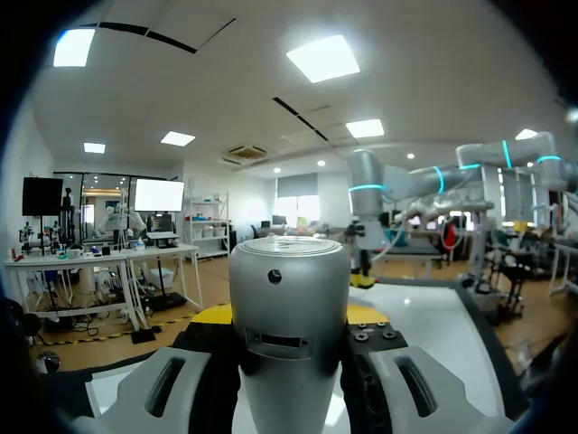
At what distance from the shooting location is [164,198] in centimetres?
181.7

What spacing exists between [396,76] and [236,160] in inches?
164.33

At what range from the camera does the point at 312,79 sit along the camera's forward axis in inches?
66.23

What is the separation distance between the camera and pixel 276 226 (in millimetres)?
5815

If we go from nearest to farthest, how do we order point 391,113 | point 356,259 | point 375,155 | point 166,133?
point 375,155 < point 356,259 < point 391,113 < point 166,133

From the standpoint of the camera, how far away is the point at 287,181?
571.4 centimetres

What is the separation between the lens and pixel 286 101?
2263mm

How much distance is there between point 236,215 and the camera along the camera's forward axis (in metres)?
5.43

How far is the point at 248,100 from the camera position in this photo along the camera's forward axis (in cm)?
217.9

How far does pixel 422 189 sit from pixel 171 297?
2569 mm

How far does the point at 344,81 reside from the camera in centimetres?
176.2

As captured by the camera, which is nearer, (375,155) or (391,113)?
(375,155)

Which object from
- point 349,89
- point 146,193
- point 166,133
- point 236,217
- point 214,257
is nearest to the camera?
point 146,193

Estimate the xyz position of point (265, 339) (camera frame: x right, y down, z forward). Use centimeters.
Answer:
(-1.2, 4.8, 6.9)

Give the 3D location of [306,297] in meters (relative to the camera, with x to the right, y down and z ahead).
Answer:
(0.005, 0.027, 0.066)

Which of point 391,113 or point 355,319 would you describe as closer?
point 355,319

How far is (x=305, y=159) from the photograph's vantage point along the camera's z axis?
4538 millimetres

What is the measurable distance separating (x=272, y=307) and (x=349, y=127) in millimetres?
3460

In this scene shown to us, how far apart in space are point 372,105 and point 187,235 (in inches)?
183.05

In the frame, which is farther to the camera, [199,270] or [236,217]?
[236,217]

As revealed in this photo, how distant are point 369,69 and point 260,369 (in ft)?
7.87

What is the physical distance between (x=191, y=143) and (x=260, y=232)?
332.6cm

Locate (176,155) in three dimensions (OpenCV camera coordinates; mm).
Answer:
(-2797, -1644, 3761)
